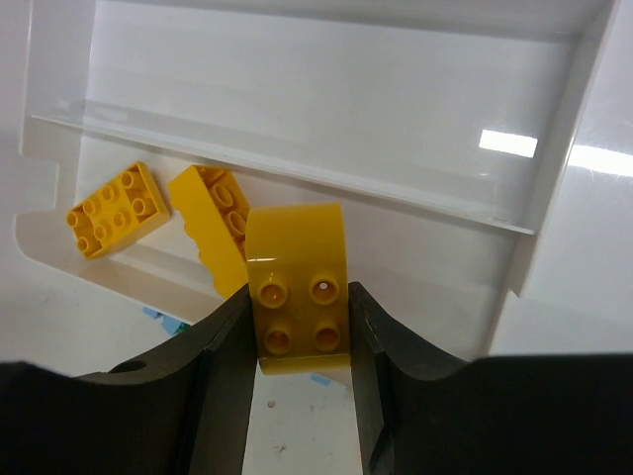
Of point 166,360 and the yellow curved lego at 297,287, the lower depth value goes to point 166,360.
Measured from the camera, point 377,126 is 0.182 meters away.
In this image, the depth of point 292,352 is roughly 0.126 meters.
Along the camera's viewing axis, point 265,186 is 0.204 meters out.
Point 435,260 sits 0.180 meters from the camera.
